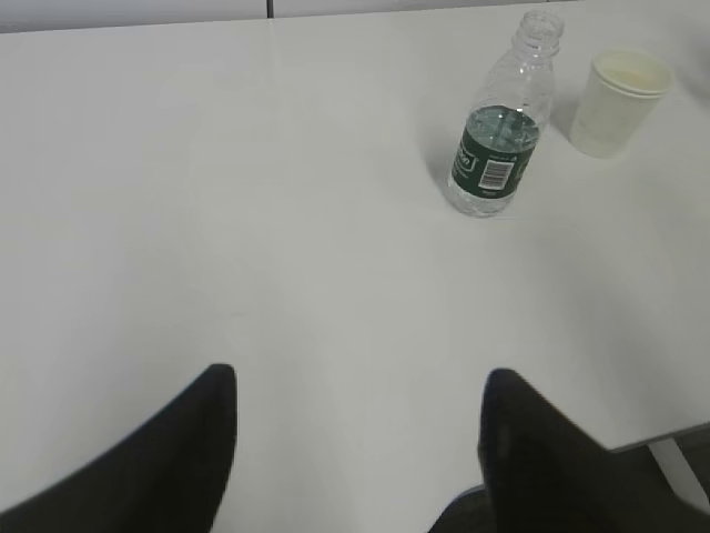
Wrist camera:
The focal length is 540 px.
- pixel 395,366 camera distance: 0.371m.
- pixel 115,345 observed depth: 0.366m.
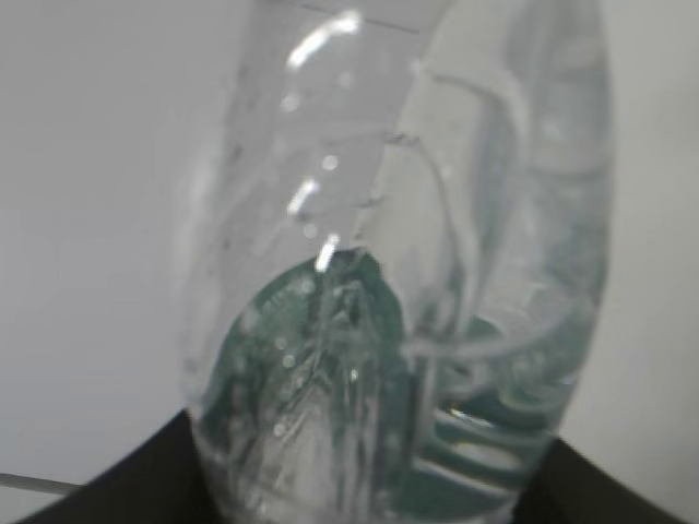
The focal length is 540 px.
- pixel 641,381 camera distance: 0.284m.
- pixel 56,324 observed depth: 0.333m.
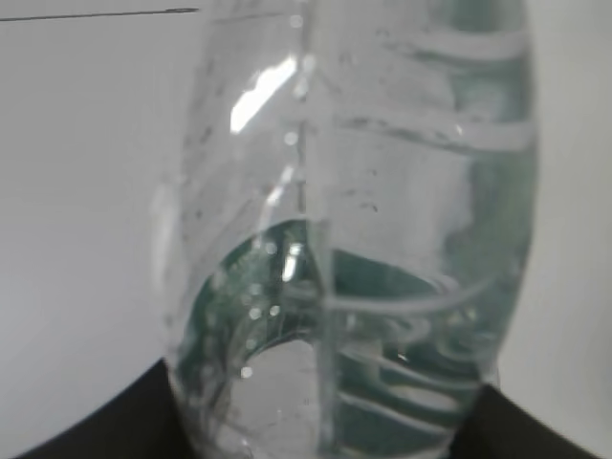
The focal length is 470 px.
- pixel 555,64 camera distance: 0.331m.
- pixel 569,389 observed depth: 0.328m.
